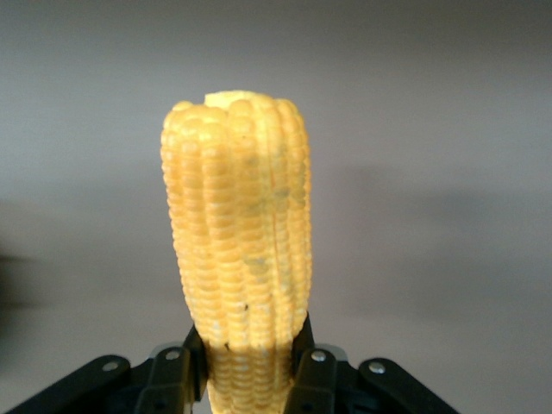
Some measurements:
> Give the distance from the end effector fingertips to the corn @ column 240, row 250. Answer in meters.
The corn @ column 240, row 250 is 0.069 meters away.
